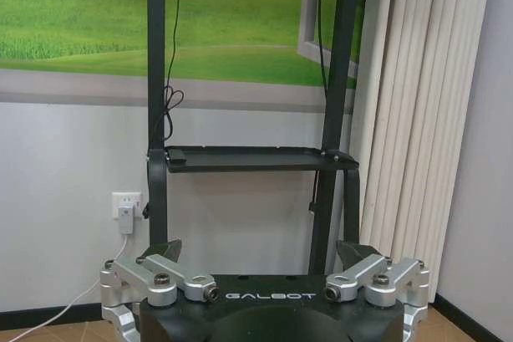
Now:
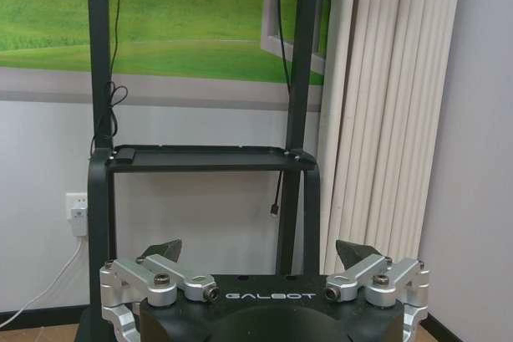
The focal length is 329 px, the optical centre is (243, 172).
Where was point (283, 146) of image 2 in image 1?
[319, 147]
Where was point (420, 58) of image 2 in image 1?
[450, 62]
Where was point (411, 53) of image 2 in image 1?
[442, 58]
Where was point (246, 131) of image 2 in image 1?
[282, 133]
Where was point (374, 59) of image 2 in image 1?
[408, 64]
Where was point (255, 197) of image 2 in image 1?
[289, 196]
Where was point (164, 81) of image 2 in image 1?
[207, 85]
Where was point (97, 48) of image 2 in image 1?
[154, 54]
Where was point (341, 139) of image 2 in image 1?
[375, 140]
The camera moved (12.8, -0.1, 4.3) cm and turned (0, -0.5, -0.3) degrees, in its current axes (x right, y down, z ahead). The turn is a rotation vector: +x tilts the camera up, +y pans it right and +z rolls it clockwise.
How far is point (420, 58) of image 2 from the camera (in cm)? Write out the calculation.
Match in image 1: (450, 62)
Lens distortion: small
Corrected for the turn = (450, 62) rotated by (0, 0.5, 0.3) degrees = (455, 62)
Disparity in x = 455 - 420 = 35 px
Pixels from centre = 455 - 243 = 212 px
Depth = (focal length · move right - pixels from centre · move ahead) / disparity = (329 · 12.8 - 212 · 4.3) / 35 = (4211.2 - 911.6) / 35 = 3299.6 / 35 = 94.3 cm
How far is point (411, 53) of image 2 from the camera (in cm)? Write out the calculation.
Match in image 1: (442, 58)
Lens distortion: small
Corrected for the turn = (442, 58) rotated by (0, 0.5, 0.3) degrees = (447, 58)
Disparity in x = 447 - 411 = 36 px
Pixels from centre = 447 - 243 = 204 px
Depth = (focal length · move right - pixels from centre · move ahead) / disparity = (329 · 12.8 - 204 · 4.3) / 36 = (4211.2 - 877.2) / 36 = 3334 / 36 = 92.6 cm
